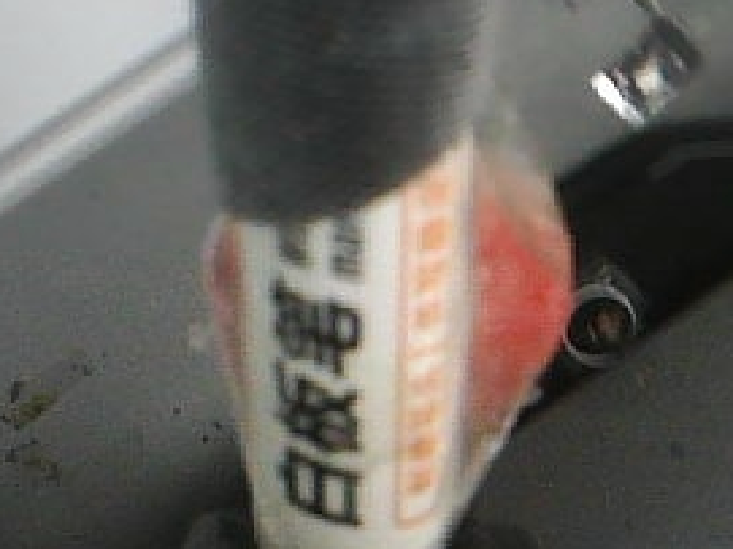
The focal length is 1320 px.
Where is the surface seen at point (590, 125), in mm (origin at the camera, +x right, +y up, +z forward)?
(169, 112, 1005)

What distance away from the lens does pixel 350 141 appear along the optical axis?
0.081 metres

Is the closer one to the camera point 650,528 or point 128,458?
point 650,528

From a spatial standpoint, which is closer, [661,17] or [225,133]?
[225,133]

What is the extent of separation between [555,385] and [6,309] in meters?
0.393

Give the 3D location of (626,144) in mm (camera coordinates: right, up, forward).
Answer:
(195, 97, 998)

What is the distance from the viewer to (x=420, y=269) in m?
0.089

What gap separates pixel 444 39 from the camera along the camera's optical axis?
79 mm

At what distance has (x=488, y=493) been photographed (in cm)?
79.6

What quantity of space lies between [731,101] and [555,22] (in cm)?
15.1

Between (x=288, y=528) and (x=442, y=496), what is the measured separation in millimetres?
12

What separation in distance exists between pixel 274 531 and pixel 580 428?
2.347ft

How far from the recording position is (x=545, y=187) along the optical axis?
112 millimetres

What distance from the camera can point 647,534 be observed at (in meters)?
0.689

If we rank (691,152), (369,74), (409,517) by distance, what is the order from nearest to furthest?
(369,74) < (409,517) < (691,152)

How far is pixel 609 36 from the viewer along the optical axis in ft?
3.282

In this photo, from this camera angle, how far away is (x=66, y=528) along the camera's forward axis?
0.968 meters

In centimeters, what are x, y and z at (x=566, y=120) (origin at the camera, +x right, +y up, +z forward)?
(15.1, 11.6, 100.2)

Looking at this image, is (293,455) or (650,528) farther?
(650,528)

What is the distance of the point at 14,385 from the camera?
0.954 metres

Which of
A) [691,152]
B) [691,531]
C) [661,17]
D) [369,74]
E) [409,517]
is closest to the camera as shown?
[369,74]

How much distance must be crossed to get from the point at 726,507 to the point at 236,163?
633 mm
